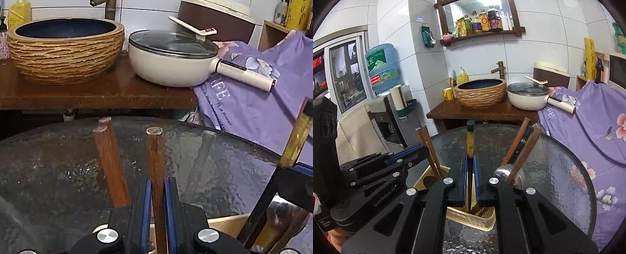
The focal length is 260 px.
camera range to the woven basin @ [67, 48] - 63.7 centimeters.
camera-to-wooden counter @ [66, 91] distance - 69.3 centimeters.
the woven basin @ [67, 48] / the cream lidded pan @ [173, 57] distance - 28.6 centimeters.
